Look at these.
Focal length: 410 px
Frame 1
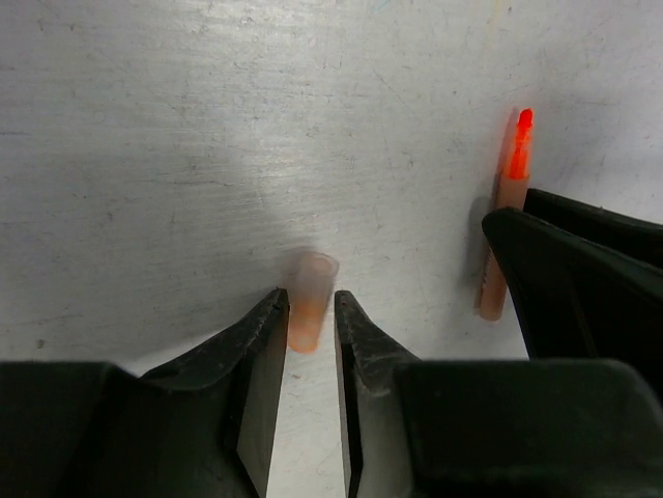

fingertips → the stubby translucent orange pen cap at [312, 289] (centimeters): 0.5
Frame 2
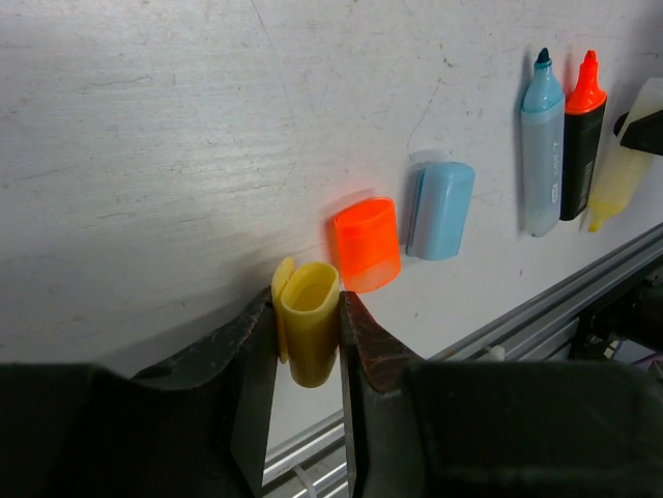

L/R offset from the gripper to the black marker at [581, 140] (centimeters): 14.4 right
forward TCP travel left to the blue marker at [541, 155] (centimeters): 8.7
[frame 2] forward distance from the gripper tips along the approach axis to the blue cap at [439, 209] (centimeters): 3.7
